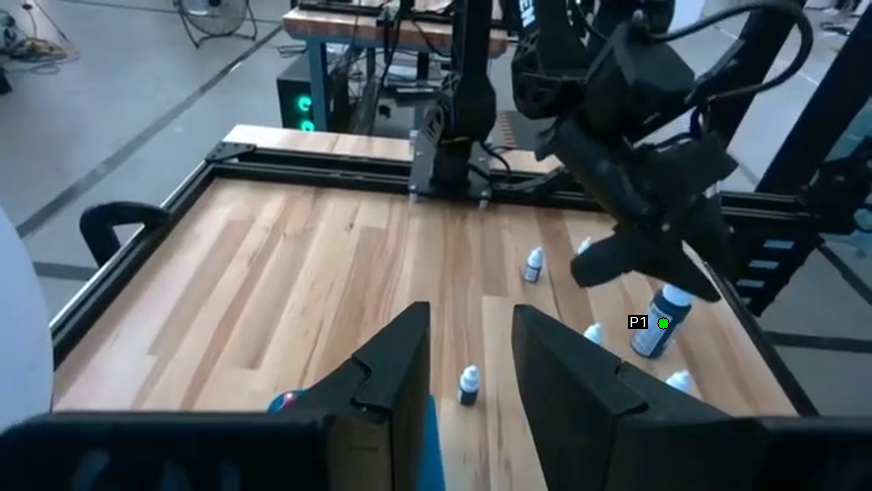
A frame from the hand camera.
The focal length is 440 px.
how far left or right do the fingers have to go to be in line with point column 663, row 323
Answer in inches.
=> right 8.6
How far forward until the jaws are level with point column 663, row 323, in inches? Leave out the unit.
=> 11.9
